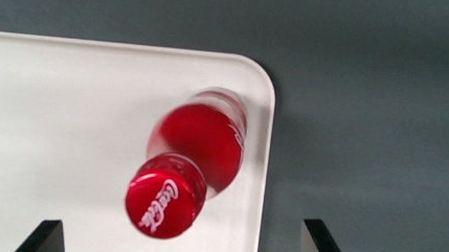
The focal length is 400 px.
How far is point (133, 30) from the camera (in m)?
0.332
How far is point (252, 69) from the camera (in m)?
0.324
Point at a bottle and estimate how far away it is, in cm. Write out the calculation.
Position in the image: (195, 143)
Edge pixels: (153, 130), (219, 191)
Size in the image = sqrt((219 - 153)**2 + (191 - 130)**2) = 90 px
Physical size ~ 4.6 cm
Depth = focal length * physical size / size in the image = 400 * 4.6 / 90 = 20.4 cm
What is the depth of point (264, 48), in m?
0.323
